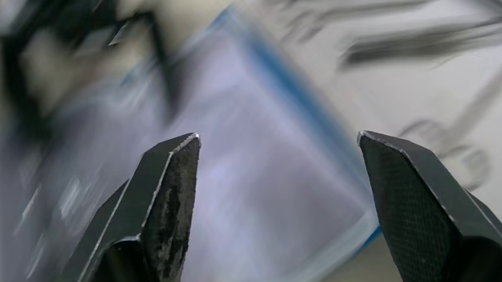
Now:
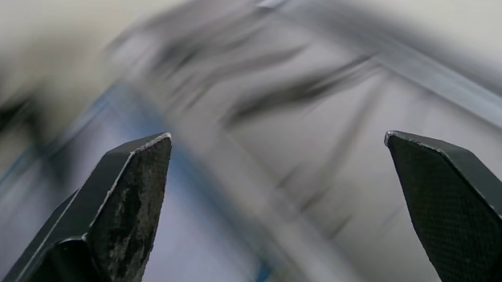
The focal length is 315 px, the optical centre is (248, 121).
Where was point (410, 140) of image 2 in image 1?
on the gripper
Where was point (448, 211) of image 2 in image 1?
on the gripper
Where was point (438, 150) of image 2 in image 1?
on the gripper
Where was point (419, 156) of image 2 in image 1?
on the gripper
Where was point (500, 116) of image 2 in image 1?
out of view
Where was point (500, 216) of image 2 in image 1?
on the gripper
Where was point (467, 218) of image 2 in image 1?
on the gripper
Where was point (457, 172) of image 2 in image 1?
on the gripper
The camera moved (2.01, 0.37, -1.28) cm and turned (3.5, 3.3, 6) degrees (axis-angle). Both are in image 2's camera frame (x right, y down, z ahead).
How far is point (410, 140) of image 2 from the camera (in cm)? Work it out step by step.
Match in image 1: it moves with the camera, so can't triangulate
Depth ≈ 8.7 cm
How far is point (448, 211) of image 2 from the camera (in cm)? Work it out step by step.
Match in image 1: it moves with the camera, so can't triangulate
Depth ≈ 7.0 cm
